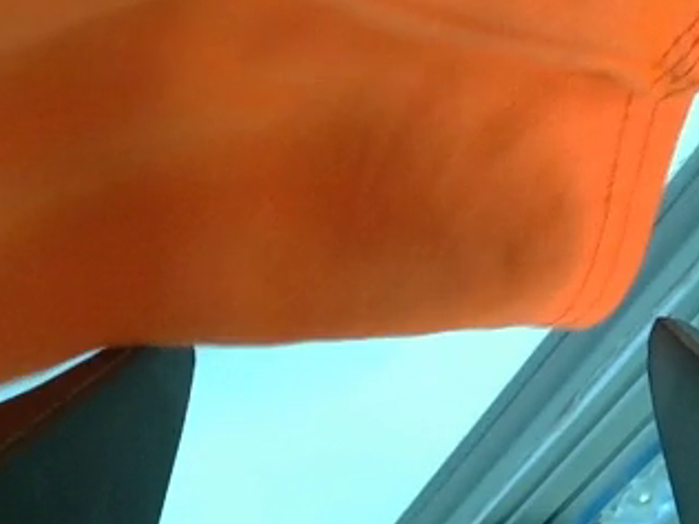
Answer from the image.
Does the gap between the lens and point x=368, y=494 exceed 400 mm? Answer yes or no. No.
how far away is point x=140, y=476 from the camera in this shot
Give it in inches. Maybe 5.1 in.
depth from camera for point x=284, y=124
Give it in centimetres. Its depth is about 13.6 cm.
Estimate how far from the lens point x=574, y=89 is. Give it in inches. It's roughly 5.7 in from the lens.
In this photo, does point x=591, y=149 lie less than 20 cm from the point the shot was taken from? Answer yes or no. Yes.
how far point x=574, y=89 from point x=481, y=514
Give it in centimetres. About 19.9 cm, straight-line.
